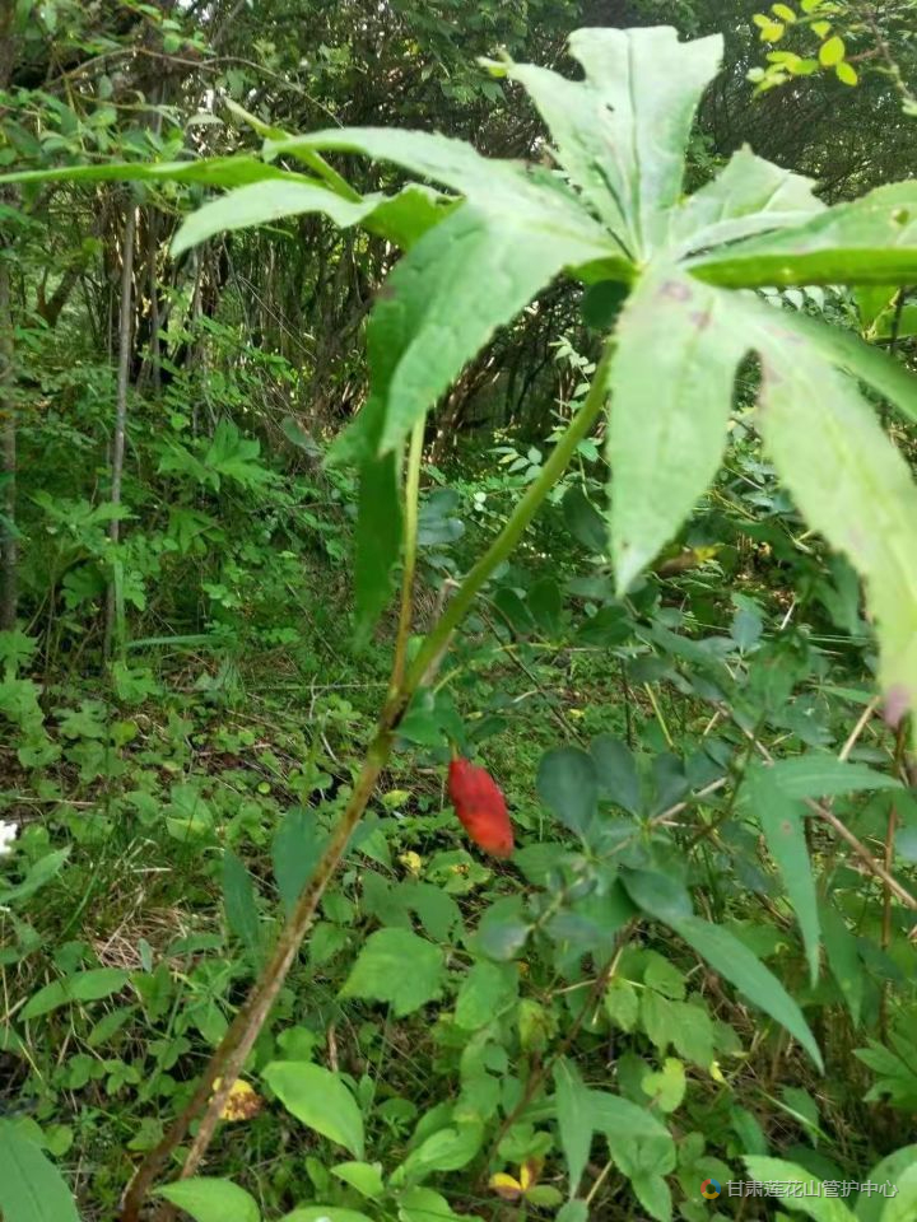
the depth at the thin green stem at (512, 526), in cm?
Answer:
38.2 centimetres
